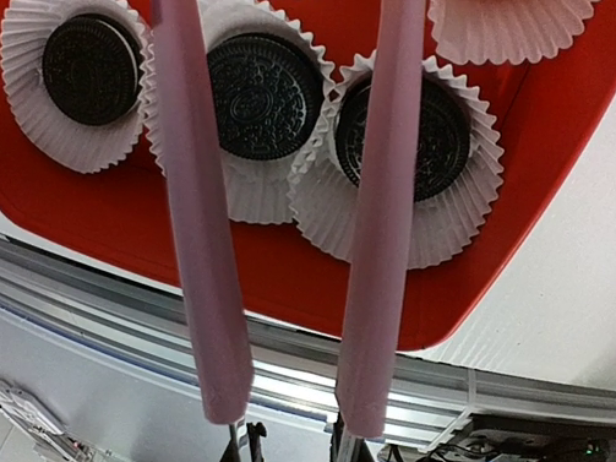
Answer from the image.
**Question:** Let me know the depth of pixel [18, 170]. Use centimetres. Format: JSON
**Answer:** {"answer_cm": 14.5}

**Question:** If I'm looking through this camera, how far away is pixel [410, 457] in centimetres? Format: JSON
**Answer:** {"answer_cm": 32.1}

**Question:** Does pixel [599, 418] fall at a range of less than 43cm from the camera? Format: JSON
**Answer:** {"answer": true}

